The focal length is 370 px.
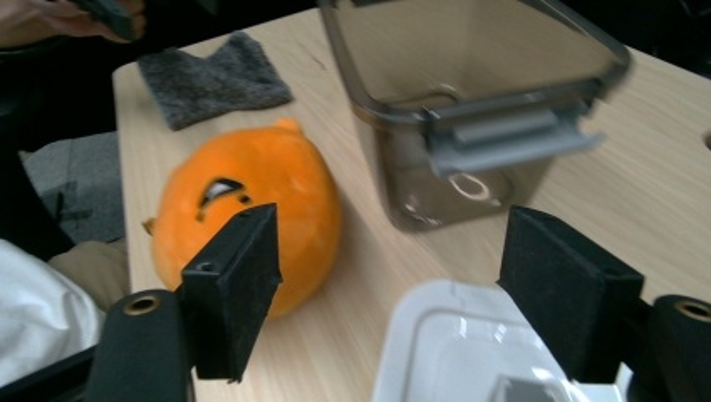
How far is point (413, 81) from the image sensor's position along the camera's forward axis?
0.418 metres

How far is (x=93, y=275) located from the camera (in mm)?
380

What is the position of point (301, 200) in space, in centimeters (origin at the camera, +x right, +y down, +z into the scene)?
(-3.2, 0.0, 21.6)

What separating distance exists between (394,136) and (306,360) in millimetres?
153

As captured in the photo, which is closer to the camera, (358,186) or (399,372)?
(399,372)

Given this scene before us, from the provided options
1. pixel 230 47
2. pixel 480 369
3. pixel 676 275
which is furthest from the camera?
pixel 230 47

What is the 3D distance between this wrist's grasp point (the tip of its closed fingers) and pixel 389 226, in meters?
0.190

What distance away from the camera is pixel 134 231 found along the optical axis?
32.3cm

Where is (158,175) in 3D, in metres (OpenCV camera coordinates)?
(-0.201, -0.026, 0.372)

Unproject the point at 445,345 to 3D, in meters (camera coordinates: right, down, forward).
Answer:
(0.054, 0.088, 0.220)

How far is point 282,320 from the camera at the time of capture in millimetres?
255

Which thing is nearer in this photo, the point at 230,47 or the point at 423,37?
the point at 423,37

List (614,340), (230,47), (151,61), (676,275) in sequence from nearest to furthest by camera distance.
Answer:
1. (614,340)
2. (676,275)
3. (151,61)
4. (230,47)

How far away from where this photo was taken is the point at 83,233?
1211 millimetres

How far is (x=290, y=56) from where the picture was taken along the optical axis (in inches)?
20.22

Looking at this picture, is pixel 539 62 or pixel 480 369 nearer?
pixel 480 369

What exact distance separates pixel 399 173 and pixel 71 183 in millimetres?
1592

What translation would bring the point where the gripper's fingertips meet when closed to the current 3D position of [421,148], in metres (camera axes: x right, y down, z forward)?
(0.030, -0.038, 0.104)

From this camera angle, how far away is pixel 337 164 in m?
0.357

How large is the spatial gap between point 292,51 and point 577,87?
0.421 meters

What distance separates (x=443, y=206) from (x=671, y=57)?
1876 mm

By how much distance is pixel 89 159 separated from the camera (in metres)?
1.464

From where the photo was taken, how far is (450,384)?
0.205m

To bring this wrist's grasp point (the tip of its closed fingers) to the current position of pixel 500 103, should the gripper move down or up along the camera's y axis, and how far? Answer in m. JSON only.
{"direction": "up", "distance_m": 0.058}

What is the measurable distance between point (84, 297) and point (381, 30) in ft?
1.292

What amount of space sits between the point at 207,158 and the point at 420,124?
0.423ft

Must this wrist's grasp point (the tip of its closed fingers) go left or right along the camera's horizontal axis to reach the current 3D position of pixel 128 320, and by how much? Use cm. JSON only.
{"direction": "left", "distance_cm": 4.6}
